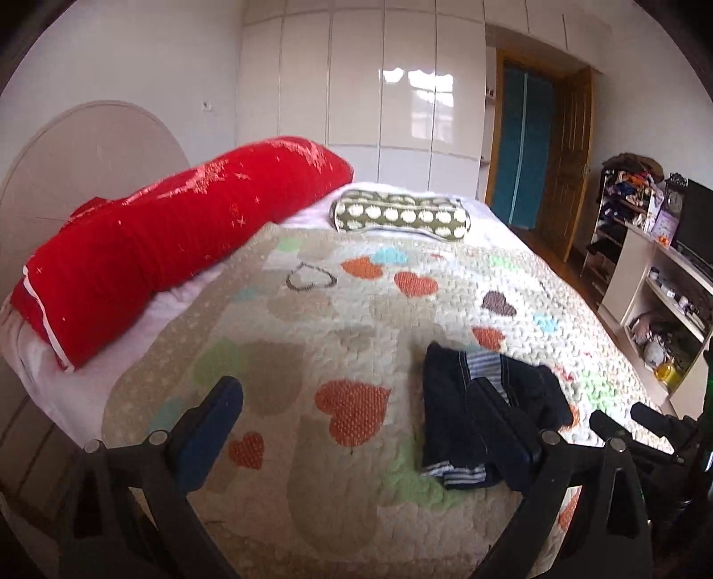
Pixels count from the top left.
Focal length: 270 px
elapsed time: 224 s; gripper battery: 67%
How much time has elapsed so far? 224 s
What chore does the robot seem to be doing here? Folding or handling clothing
For this image, determine the depth of the long red pillow @ (178, 240). ~45.2cm
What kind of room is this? It looks like a bedroom with a large bed and tall cupboards.
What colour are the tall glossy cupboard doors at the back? White or cream
